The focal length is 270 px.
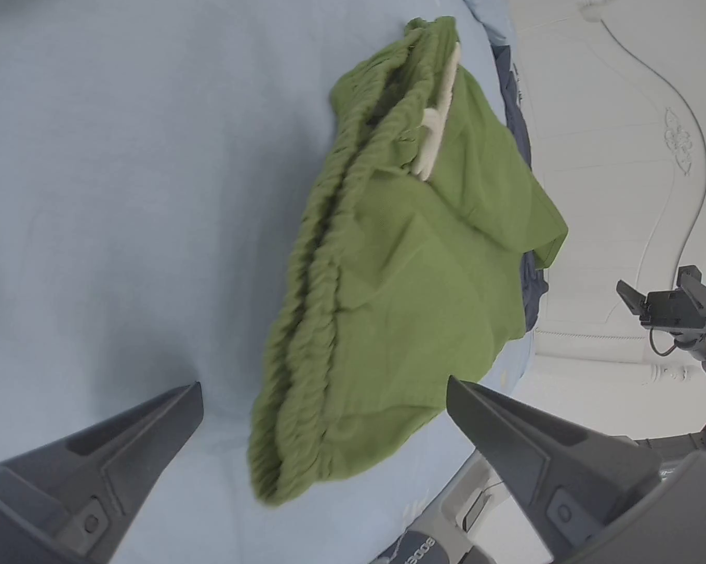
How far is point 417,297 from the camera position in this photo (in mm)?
155

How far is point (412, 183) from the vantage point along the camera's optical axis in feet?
0.502

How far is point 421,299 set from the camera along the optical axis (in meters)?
0.158

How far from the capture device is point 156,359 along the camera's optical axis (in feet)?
0.251

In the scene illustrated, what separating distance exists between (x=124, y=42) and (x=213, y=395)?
136 millimetres

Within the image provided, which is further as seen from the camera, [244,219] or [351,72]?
[351,72]

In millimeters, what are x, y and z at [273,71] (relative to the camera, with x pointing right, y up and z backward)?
(-35, 96, -98)

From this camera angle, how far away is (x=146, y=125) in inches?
2.55

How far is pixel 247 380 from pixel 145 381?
0.040 meters

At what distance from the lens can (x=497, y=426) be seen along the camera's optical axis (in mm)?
73

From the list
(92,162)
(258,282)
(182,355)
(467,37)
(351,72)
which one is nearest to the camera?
(92,162)

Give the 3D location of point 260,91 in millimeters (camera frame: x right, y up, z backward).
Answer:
(-39, 82, -95)

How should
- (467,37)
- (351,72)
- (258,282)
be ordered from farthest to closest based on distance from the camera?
(467,37) → (351,72) → (258,282)

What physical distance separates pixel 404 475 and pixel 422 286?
6.79 inches

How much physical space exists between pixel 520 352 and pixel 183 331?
0.744 meters

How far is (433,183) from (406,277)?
0.235 feet

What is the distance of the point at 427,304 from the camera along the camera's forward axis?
16.3 cm

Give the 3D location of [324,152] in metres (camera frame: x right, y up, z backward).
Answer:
(-0.013, 0.065, -0.125)

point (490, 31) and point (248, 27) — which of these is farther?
point (490, 31)

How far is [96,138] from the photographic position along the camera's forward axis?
0.176ft

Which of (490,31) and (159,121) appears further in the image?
(490,31)

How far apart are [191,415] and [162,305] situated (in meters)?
0.039

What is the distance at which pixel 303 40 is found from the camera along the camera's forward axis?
108mm
